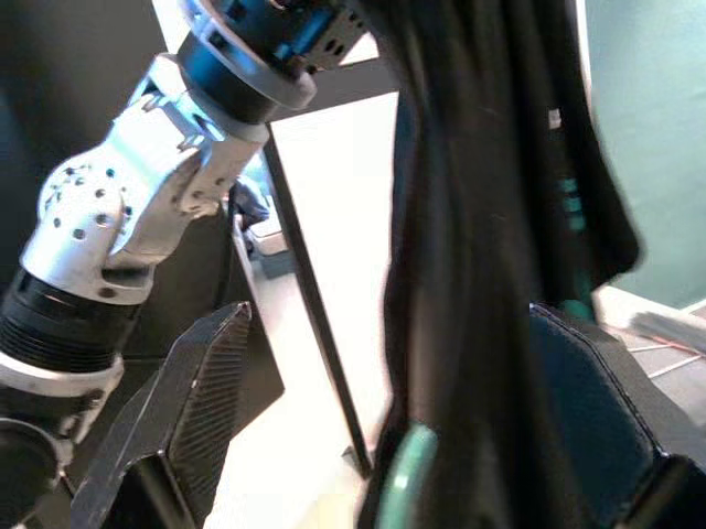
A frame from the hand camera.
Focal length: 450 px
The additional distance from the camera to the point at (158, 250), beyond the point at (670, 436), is 6 in.
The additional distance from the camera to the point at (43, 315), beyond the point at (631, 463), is 6 in.
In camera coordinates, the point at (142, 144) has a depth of 8 in.
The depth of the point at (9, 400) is 9 in.
